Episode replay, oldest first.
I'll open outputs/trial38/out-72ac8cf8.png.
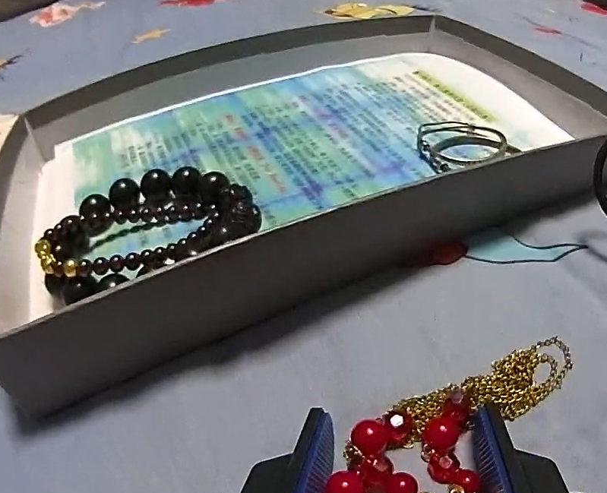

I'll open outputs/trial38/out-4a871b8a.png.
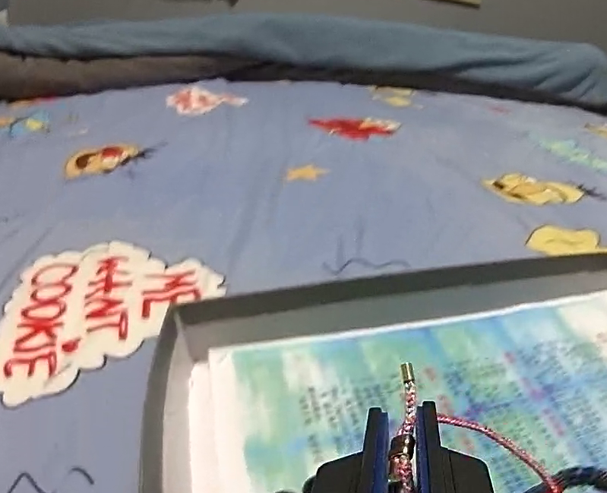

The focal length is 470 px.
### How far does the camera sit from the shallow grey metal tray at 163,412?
174 mm

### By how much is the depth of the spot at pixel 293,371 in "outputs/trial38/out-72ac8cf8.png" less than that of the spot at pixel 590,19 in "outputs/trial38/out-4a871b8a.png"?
1864 mm

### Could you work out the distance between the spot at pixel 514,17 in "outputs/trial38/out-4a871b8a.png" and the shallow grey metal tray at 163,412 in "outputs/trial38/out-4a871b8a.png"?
2488 mm

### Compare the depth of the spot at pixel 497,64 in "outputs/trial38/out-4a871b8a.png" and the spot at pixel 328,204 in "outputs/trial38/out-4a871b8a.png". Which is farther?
the spot at pixel 497,64 in "outputs/trial38/out-4a871b8a.png"

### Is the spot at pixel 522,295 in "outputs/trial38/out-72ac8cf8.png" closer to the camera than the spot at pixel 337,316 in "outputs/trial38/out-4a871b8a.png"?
yes

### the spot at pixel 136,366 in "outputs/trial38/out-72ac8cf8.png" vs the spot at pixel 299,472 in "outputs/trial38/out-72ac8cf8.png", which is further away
the spot at pixel 136,366 in "outputs/trial38/out-72ac8cf8.png"

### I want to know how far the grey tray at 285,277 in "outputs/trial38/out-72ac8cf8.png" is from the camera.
138 mm

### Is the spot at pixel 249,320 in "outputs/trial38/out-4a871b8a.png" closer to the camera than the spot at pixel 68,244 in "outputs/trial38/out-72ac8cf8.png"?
no

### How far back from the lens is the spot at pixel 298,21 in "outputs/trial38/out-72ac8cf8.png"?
463 mm

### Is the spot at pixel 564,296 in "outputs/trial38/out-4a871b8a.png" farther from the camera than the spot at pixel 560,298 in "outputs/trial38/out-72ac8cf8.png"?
yes

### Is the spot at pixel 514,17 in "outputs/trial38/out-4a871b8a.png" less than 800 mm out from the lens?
no

